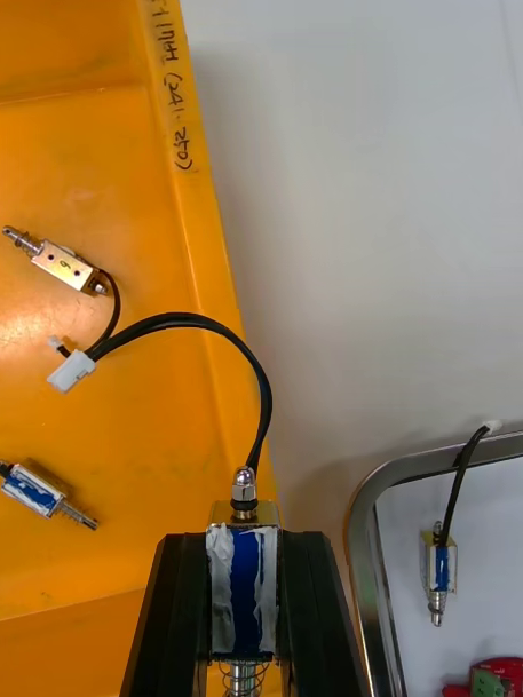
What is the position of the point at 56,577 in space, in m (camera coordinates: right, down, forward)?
(-0.110, 0.123, 0.240)

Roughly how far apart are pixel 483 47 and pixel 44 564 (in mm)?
377

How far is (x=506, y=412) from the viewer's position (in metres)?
0.27

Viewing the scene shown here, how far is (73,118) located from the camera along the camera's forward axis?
0.751ft

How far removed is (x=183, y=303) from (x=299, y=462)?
0.11 metres

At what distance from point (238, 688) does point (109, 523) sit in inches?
6.63

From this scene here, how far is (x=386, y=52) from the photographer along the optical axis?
0.809 ft

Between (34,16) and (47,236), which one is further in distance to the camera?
(47,236)

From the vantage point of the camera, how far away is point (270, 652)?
93 millimetres

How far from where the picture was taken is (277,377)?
249 millimetres

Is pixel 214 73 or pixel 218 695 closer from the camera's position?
pixel 218 695

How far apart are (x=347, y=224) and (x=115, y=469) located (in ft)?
0.60

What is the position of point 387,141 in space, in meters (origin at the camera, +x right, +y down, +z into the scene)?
(0.071, -0.116, 0.250)

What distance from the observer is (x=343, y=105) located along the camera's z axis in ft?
0.81

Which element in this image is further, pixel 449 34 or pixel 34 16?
pixel 449 34

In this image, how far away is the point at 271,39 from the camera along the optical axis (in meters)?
0.24

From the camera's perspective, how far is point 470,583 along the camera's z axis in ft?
0.87

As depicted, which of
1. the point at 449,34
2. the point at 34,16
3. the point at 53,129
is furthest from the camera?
the point at 449,34

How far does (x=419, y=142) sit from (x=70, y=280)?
20.4cm

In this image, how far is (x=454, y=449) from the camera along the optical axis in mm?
228

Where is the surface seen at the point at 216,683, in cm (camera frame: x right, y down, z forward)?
(-1.8, 13.7, 18.5)

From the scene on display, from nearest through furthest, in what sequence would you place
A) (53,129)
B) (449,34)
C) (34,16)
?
1. (34,16)
2. (53,129)
3. (449,34)

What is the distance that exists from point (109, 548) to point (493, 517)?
21.8 cm
